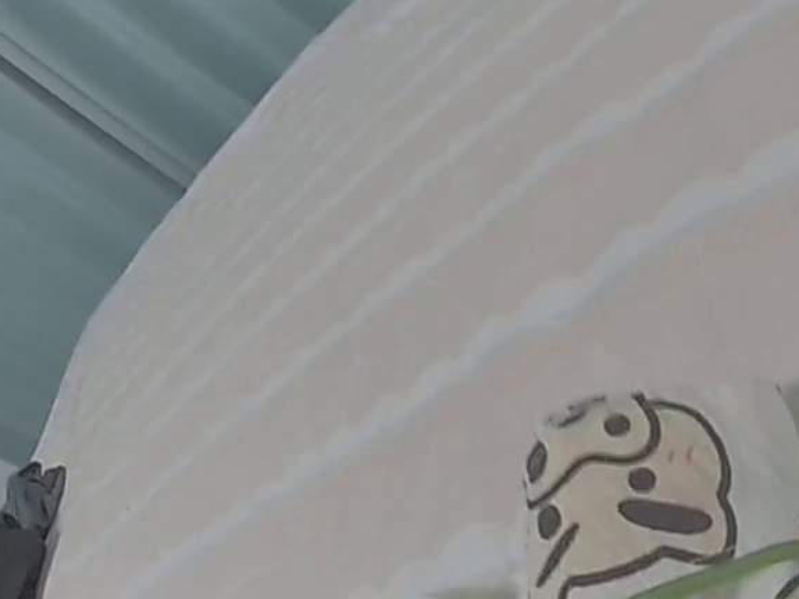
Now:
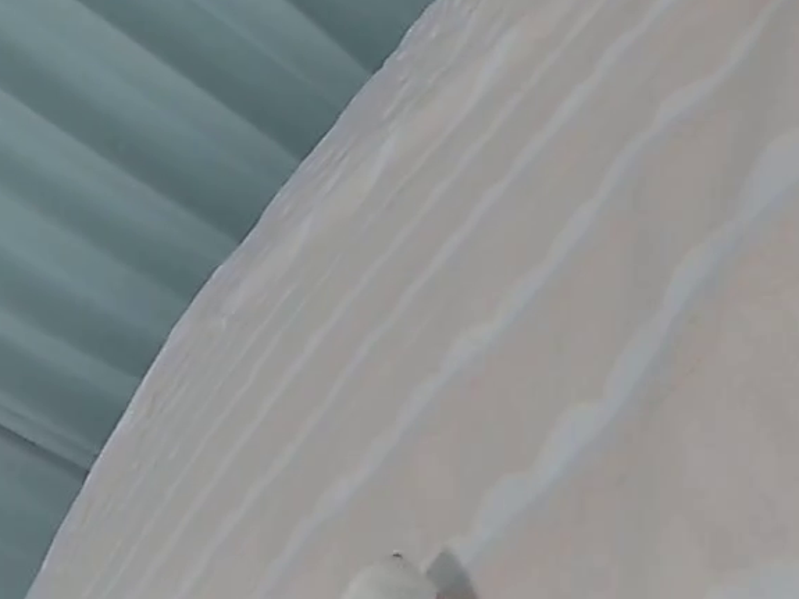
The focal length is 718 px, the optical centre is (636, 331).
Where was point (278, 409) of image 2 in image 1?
[494, 73]
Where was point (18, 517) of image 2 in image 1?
[104, 230]
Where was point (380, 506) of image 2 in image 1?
[681, 119]
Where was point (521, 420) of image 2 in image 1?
out of view
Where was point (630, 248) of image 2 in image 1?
out of view
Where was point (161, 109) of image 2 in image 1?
out of view
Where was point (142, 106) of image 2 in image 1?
out of view
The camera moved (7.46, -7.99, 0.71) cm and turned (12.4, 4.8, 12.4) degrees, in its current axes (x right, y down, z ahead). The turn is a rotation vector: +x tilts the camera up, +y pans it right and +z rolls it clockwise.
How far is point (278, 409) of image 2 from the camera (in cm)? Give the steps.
Same point in image 1: (494, 73)
Lens distortion: too large to triangulate
Depth ≈ 38.5 cm
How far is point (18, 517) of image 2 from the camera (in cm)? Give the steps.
Same point in image 1: (104, 230)
Lens distortion: too large to triangulate
Depth ≈ 130.2 cm
